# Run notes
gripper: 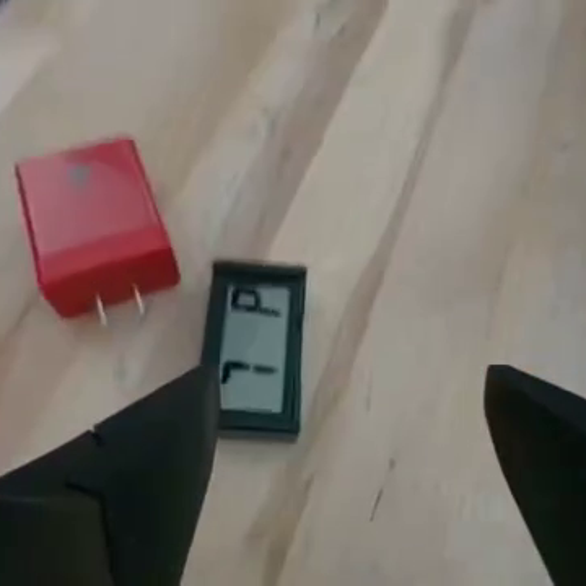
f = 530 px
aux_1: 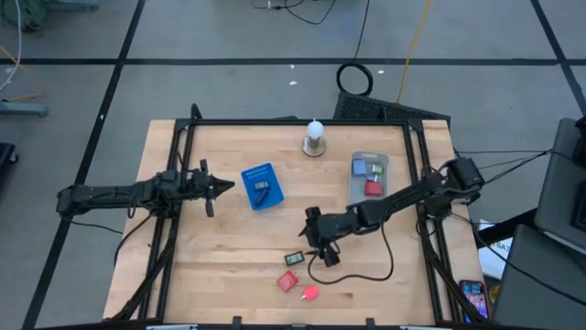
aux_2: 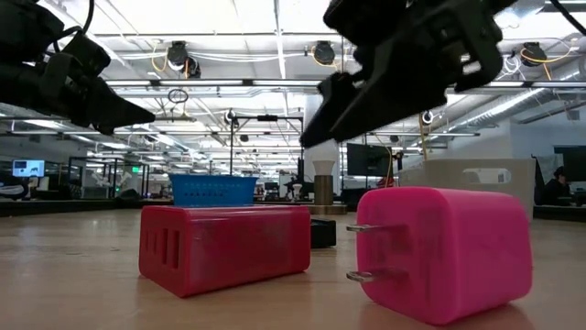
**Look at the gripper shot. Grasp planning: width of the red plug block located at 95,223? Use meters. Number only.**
0.043

